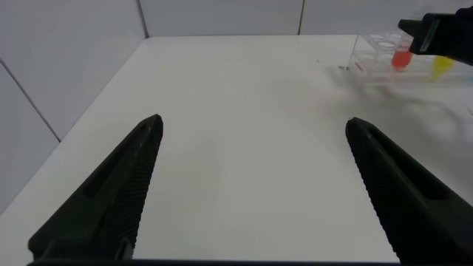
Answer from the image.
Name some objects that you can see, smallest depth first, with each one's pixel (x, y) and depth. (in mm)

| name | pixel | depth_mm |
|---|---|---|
| yellow plastic object | [441, 65] | 406 |
| red plastic object | [400, 59] | 407 |

